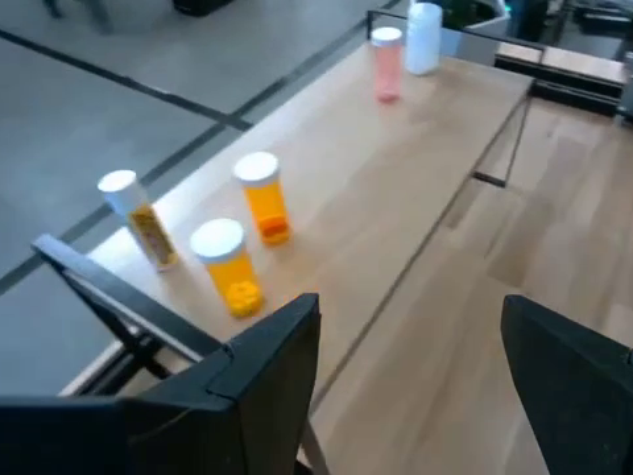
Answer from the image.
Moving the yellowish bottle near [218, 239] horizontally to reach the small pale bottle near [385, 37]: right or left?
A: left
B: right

B

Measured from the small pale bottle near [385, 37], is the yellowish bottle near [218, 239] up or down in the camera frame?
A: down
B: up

A

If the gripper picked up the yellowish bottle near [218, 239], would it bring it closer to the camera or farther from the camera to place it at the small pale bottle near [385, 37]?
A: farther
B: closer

A

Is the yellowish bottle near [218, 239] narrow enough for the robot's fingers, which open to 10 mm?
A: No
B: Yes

A

